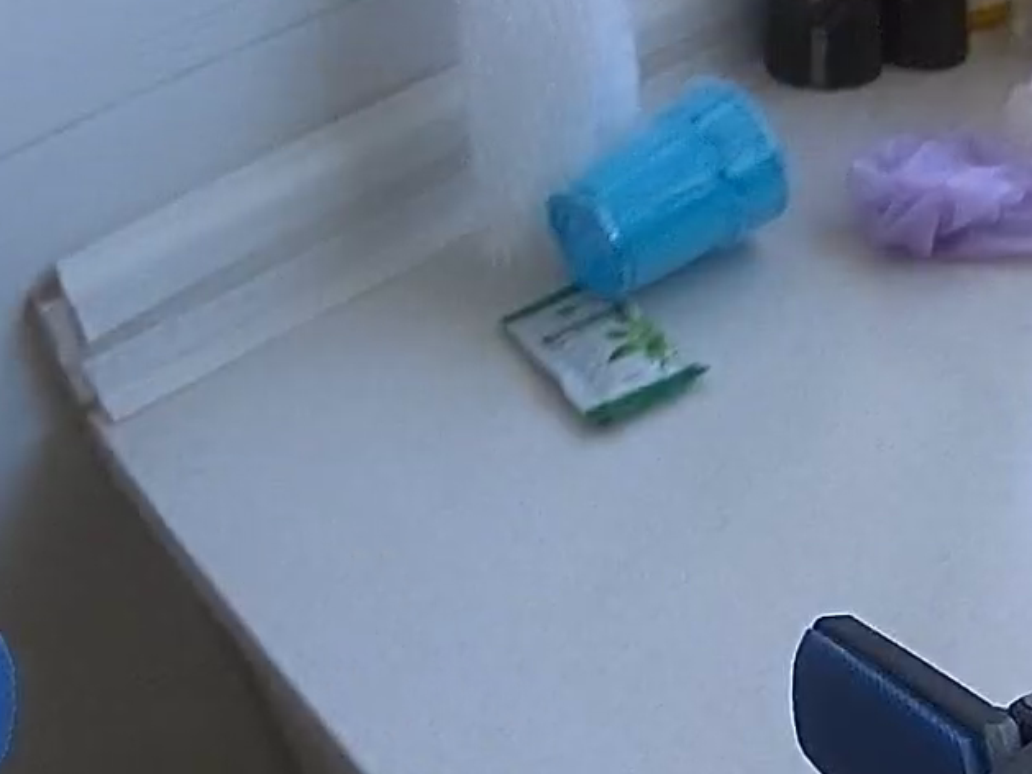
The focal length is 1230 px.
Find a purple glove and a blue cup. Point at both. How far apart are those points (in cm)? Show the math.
Purple glove: at (972, 192), depth ≈ 45.1 cm
Blue cup: at (698, 177), depth ≈ 45.4 cm
Difference in the image plane ≈ 11.5 cm
Depth difference = 45.4 - 45.1 = 0.3 cm
Total distance = √(difference in the image plane² + depth difference²) = √(11.5² + 0.3²) = 11.5 cm
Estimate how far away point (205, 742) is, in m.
0.62
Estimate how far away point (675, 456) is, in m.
0.41
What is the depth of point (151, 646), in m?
0.57
